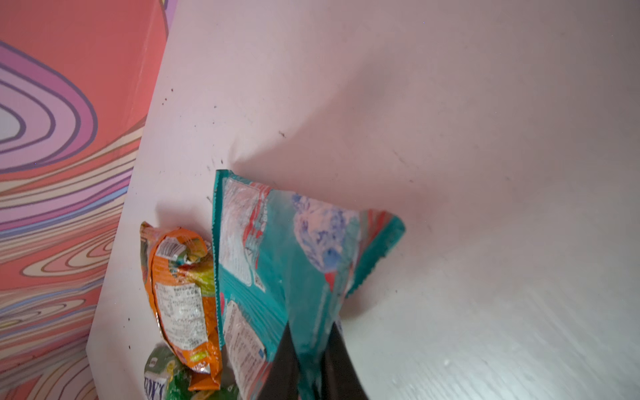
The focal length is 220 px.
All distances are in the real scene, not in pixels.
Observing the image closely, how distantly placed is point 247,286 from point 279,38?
0.147 m

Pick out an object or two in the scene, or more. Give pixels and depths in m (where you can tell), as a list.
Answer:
- teal packet (294,263)
- orange packet (180,287): 0.194 m

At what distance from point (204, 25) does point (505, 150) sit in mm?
232

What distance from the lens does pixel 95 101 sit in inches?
10.61

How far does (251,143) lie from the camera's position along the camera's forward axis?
17.3 centimetres

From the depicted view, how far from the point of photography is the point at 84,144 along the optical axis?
298 mm

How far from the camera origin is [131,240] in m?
0.348

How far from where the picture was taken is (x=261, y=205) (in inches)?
4.99

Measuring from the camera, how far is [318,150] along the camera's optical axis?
0.454 ft

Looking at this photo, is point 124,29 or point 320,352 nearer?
point 320,352

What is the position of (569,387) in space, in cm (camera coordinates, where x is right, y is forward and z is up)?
(9.9, 8.4, -6.6)

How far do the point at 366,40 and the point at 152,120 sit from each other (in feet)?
0.863

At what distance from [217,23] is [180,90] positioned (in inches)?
2.99

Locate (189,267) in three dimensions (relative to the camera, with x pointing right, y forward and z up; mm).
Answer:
(-102, 196, -56)

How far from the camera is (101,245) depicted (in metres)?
0.446

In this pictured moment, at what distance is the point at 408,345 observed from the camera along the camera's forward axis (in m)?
0.118

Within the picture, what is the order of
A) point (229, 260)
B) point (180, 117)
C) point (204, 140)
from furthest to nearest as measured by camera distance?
point (180, 117)
point (204, 140)
point (229, 260)

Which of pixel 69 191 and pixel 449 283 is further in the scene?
pixel 69 191
